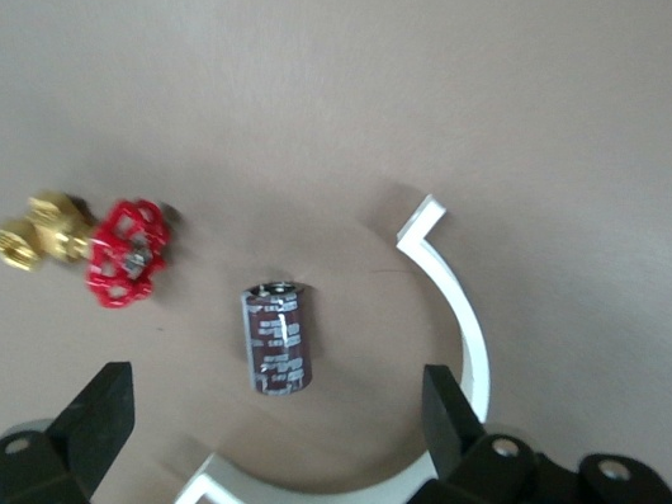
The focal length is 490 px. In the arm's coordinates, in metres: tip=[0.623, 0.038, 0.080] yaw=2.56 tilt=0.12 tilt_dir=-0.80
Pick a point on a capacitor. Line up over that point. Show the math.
Capacitor: pixel (277, 339)
Where the gripper would land: (301, 331)
Offset right in the picture ≈ -0.011 m
Offset up in the picture ≈ -0.004 m
Picture right, in the arm's axes = (cos(yaw), sin(yaw)) = (cos(2.56), sin(2.56)) = (-0.836, 0.549)
Picture up, in the arm's axes = (-sin(yaw), cos(yaw)) = (-0.549, -0.836)
Move = offset right × picture right + offset up × picture up = -0.011 × (-0.836, 0.549) + (-0.004) × (-0.549, -0.836) = (0.011, -0.003) m
Target = tip + move = (0.623, 0.038) + (0.011, -0.003) = (0.634, 0.035) m
Length of the move = √(0.011² + (-0.003)²) = 0.011 m
Lined up before moving (within 0.02 m)? 0.011 < 0.02, so yes
